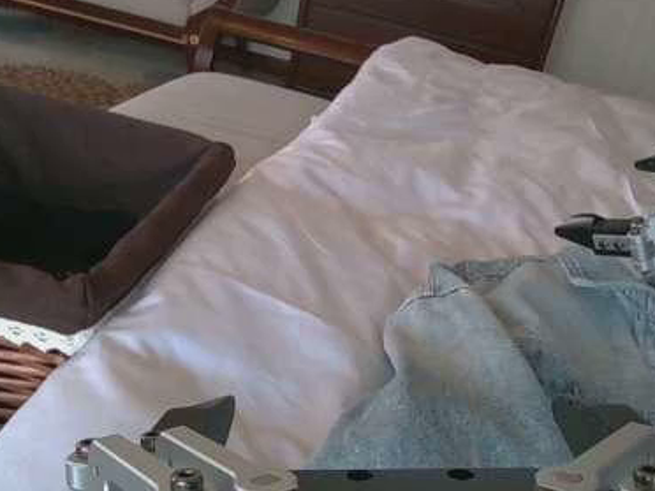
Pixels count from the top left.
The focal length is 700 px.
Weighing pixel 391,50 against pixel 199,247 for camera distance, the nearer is pixel 199,247.
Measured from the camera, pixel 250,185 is 0.66 meters away.
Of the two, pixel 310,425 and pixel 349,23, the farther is pixel 349,23.
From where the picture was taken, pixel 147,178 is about 0.69 meters away.
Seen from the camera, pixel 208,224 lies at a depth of 0.56 meters.
